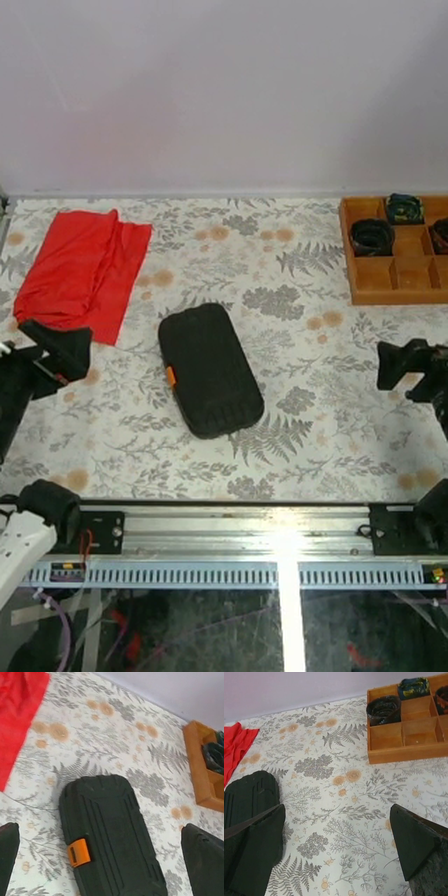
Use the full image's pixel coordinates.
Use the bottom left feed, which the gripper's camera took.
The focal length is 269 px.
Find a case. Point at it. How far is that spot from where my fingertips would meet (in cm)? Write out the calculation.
Where the fingertips would meet: pixel (98, 829), depth: about 14.9 cm
Case: pixel (114, 847), depth: about 43.0 cm
Ahead = object depth - fingertip depth = 43.0 - 14.9 = 28.1 cm
Right of the fingertips: about 1.8 cm
Down from the fingertips: about 6.4 cm
Distance = sqrt(ahead^2 + right^2 + down^2) = sqrt(28.1^2 + 1.8^2 + 6.4^2) = 28.9 cm
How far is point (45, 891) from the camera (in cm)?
41.0
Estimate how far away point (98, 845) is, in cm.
41.4
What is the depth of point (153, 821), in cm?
59.4
